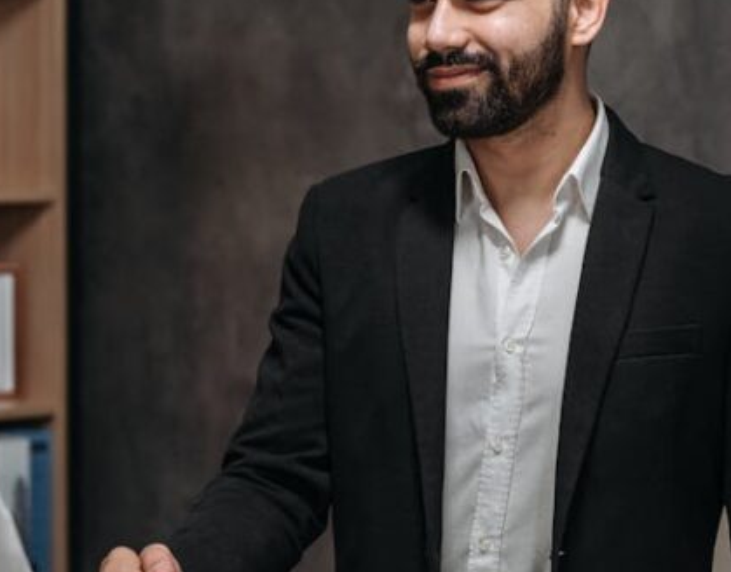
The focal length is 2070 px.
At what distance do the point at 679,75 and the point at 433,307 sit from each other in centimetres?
93

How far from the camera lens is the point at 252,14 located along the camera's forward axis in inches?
151

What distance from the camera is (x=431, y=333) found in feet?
7.51

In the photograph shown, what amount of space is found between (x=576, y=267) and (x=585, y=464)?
228mm

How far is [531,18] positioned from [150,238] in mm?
1868

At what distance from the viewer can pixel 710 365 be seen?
7.26 ft

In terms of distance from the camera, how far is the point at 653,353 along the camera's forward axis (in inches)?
87.2

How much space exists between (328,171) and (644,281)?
152cm

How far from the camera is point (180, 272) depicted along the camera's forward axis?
4015 millimetres

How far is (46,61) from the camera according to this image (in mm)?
4096

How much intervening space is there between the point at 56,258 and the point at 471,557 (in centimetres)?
200

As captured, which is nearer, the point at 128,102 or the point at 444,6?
the point at 444,6

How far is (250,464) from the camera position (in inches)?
95.3

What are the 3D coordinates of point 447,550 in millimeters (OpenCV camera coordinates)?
(90, 290, 2267)

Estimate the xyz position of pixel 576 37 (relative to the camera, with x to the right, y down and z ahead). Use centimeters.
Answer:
(24, -28, 238)

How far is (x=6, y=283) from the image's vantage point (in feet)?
13.3

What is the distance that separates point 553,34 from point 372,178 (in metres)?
0.27

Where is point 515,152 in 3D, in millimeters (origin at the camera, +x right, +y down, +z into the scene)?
(168, -149, 2339)

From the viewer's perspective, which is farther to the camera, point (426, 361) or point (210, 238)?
point (210, 238)

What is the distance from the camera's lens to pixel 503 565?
2.24 metres

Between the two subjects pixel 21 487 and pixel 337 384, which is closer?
pixel 337 384
